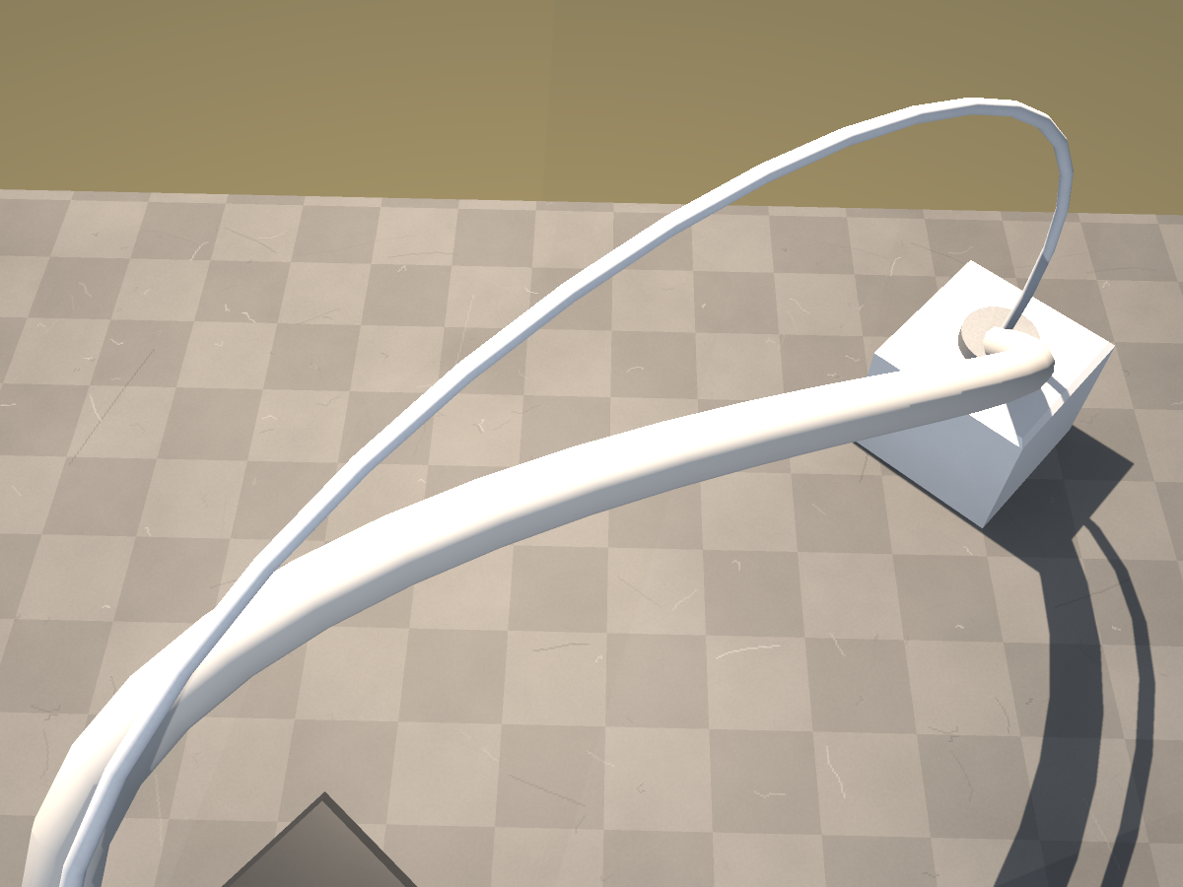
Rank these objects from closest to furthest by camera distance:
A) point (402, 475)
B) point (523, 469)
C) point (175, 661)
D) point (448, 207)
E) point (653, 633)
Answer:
1. point (175, 661)
2. point (523, 469)
3. point (653, 633)
4. point (402, 475)
5. point (448, 207)

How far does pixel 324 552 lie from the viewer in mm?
207

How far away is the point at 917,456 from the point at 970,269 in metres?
0.07

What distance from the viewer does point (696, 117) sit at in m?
1.87

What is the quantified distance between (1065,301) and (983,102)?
26.8 cm

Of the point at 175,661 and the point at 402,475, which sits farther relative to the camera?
the point at 402,475

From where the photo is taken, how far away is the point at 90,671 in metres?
0.40

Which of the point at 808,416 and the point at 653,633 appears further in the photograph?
the point at 653,633

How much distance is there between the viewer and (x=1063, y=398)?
408mm

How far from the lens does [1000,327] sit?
41.5cm

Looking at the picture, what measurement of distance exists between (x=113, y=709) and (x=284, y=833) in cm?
8.0

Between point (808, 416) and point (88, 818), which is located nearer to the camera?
point (88, 818)

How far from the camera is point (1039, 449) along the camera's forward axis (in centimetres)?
43.0

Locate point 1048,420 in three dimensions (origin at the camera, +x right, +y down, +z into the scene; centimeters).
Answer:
(14.7, -0.7, 40.4)

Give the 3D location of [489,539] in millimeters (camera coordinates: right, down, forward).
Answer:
(-17, 16, 214)

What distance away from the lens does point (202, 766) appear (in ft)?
1.27

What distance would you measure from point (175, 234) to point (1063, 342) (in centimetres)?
34.8

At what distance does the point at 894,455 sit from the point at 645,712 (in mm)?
131

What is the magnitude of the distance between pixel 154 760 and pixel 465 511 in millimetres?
64

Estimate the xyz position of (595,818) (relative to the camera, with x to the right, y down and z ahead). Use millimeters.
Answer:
(1, 113, 378)

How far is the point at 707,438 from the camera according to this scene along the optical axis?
234 millimetres

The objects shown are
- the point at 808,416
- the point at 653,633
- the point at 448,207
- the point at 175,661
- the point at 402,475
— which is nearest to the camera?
the point at 175,661

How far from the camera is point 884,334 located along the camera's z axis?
0.49 meters
